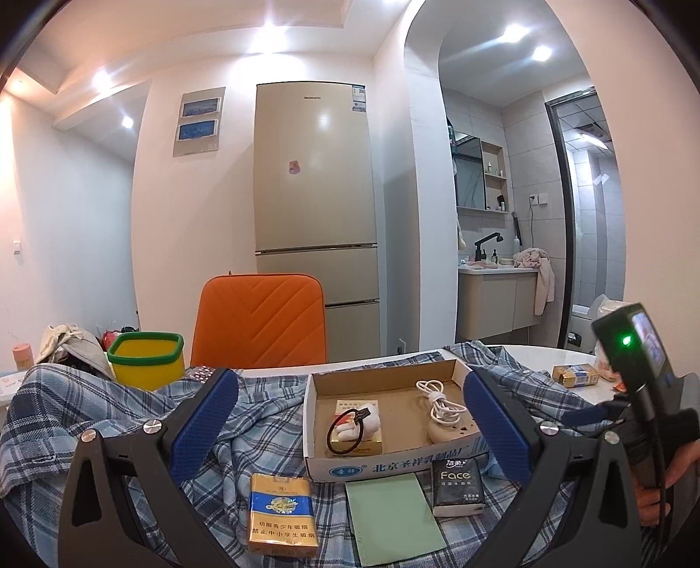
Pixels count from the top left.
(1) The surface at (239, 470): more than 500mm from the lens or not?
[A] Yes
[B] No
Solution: [B] No
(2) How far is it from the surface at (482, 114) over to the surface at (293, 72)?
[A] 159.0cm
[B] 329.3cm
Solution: [A] 159.0cm
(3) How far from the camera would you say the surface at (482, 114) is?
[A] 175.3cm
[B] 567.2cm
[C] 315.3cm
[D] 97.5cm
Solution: [A] 175.3cm
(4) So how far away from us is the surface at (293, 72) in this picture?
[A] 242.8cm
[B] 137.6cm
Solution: [B] 137.6cm
